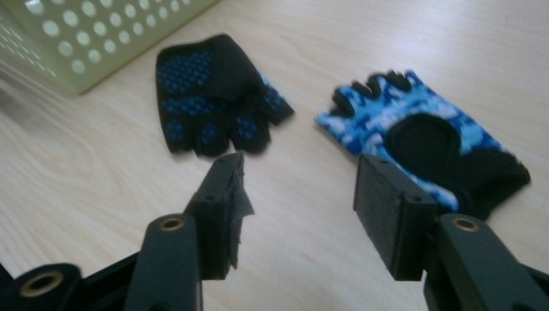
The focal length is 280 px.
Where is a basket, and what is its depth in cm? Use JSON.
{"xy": [75, 38], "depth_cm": 20.5}
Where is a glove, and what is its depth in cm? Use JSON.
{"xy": [391, 121], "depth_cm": 17.9}
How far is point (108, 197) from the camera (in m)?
0.17
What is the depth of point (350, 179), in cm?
17.4
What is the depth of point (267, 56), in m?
0.25
